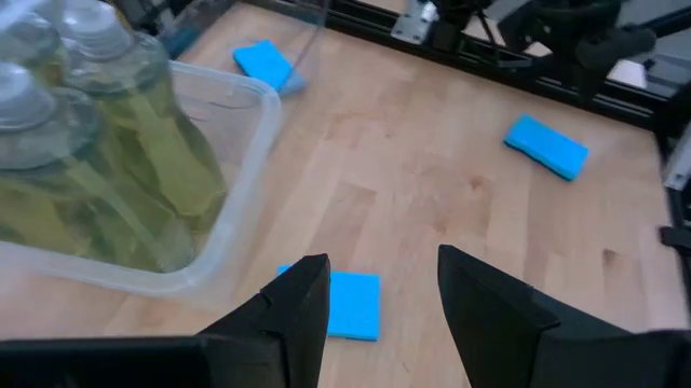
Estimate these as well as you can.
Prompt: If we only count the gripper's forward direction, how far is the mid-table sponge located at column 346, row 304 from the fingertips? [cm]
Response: Roughly 18.6 cm.

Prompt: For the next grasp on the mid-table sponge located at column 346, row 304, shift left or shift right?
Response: Left.

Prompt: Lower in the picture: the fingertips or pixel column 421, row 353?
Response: Pixel column 421, row 353.

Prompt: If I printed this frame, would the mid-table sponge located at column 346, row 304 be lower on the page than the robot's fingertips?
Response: Yes.

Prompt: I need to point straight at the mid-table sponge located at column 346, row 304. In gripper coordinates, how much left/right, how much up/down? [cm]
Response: Left: 1.3 cm, then down: 15.7 cm.

